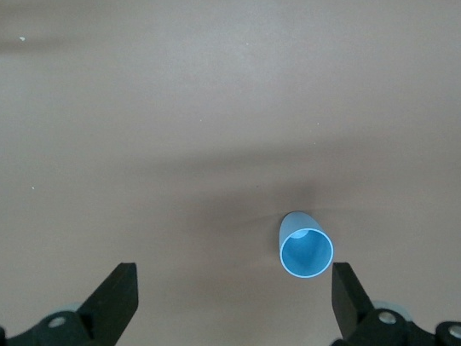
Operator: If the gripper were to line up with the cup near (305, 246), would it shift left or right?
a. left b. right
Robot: b
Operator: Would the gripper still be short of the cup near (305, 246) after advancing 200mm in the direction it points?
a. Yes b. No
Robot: a
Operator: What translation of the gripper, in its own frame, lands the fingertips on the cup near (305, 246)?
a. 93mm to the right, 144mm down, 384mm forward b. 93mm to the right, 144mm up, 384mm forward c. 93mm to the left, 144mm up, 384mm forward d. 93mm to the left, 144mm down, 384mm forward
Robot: a
